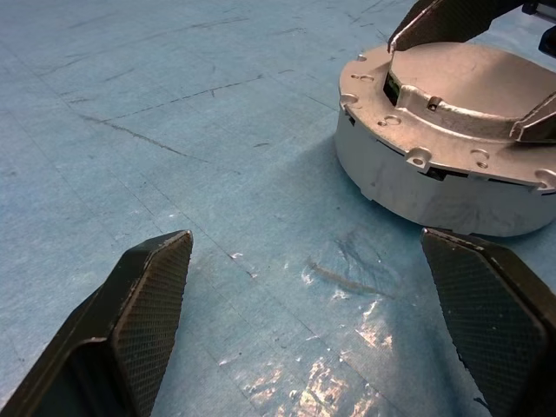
Compare the motor housing at [451, 186] with point [77, 78]: which one is closer to the camera? Tell me briefly.
the motor housing at [451, 186]

What distance is there between point [255, 166] and the motor housing at [451, 186]? Tell me briefly.
The distance is about 79 mm.

Which is closer: point [168, 107], point [85, 29]? Tell me briefly.
Point [168, 107] is closer to the camera.

the camera and point [255, 166] less than 70 mm apart? (yes/no)
no

Answer this for the image: point [342, 223] closer to the camera than point [132, 328]? (yes/no)
no

